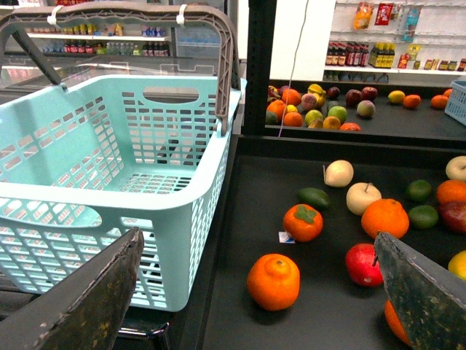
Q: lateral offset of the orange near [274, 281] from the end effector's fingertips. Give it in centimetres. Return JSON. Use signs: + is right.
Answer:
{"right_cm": 6.1}
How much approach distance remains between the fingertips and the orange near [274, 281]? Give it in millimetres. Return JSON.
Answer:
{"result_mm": 251}
